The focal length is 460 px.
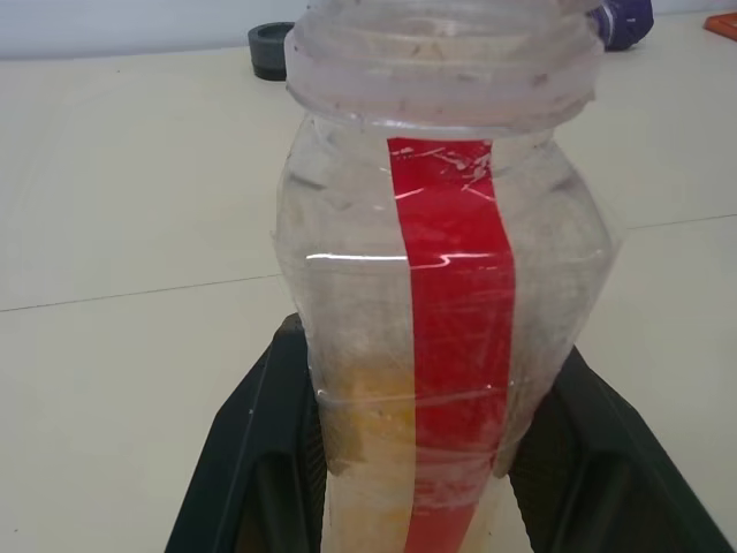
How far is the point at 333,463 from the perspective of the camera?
7.2 cm

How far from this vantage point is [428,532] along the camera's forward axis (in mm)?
74

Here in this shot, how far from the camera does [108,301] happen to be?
22.9 cm

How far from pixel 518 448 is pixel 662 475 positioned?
1.9cm

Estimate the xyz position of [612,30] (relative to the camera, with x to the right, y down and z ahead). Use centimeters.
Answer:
(24.8, -25.7, 46.2)

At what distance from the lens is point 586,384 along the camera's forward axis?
66 millimetres

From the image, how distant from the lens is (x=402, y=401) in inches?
2.45

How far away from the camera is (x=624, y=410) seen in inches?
2.56

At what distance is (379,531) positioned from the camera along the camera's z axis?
76mm

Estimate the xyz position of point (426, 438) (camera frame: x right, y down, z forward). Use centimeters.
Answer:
(0.8, 2.2, 6.4)

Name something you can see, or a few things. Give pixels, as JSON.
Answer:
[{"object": "bottle", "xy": [443, 288]}]

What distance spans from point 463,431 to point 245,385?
32mm

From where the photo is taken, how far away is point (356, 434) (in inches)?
2.61
